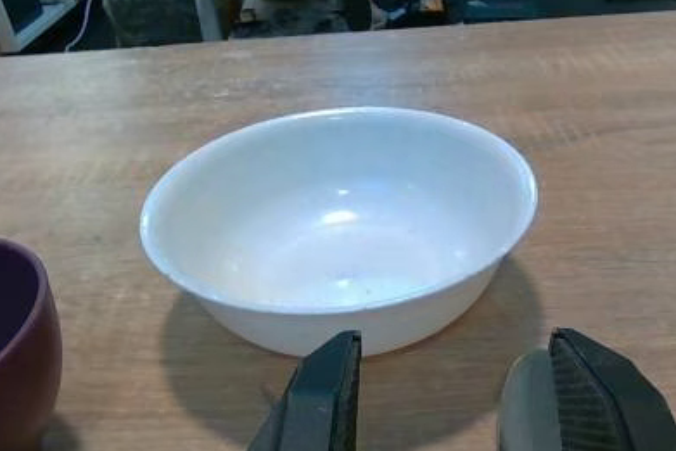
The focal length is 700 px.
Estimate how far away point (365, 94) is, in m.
0.484
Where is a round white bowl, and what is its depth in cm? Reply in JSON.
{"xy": [341, 222], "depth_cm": 33.6}
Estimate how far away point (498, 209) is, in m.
0.291
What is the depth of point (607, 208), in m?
0.352
